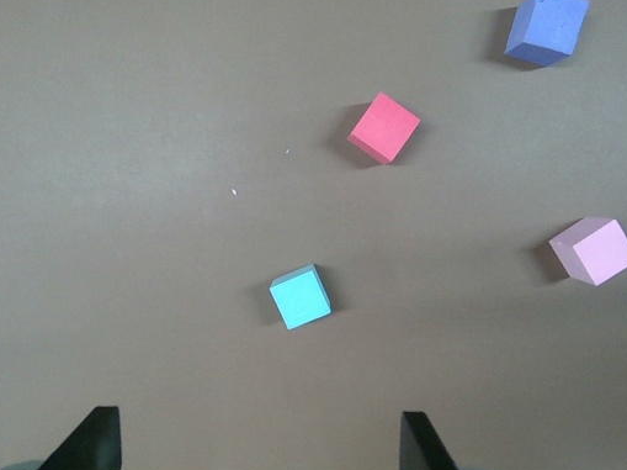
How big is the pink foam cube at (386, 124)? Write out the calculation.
Physical size ≈ 6.7 cm
Endpoints: (367, 152), (401, 105)
Apparent size = √((401 - 367)² + (152 - 105)²) = 58 px
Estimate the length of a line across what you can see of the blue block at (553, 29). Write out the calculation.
Physical size ≈ 7.5 cm
Endpoints: (515, 18), (577, 36)
Apparent size = √((577 - 515)² + (36 - 18)²) = 65 px
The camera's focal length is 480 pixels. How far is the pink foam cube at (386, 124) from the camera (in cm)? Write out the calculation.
Depth = focal length × physical size / apparent size = 480 × 6.7 / 58 = 55.4 cm
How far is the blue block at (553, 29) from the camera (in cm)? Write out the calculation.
Depth = focal length × physical size / apparent size = 480 × 7.5 / 65 = 55.4 cm
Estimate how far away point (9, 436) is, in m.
0.705
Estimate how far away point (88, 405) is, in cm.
69.5
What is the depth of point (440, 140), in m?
0.628
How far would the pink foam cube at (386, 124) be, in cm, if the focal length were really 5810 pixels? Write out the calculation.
Depth = focal length × physical size / apparent size = 5810 × 6.7 / 58 = 671.2 cm
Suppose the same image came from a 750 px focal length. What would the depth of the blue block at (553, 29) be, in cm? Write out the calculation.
Depth = focal length × physical size / apparent size = 750 × 7.5 / 65 = 86.5 cm
